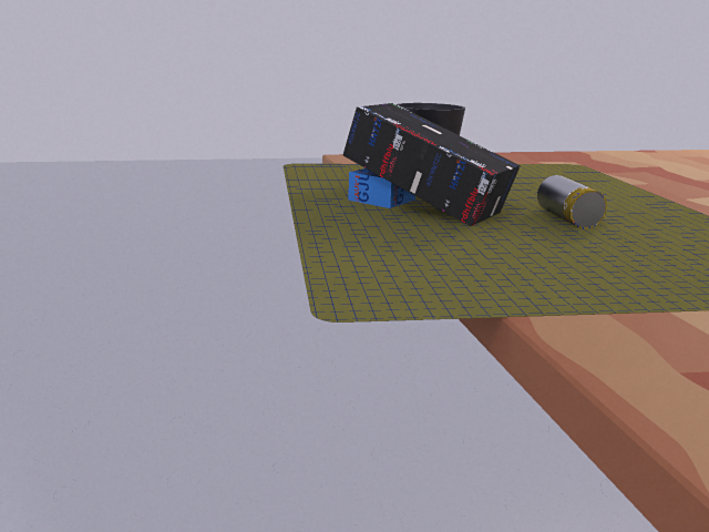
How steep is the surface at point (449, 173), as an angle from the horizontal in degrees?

90 degrees.

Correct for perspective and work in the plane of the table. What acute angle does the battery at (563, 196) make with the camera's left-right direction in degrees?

79 degrees.

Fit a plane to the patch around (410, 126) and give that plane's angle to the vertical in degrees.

73 degrees.

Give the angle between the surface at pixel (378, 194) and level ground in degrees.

90 degrees.

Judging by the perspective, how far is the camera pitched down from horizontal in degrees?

19 degrees.

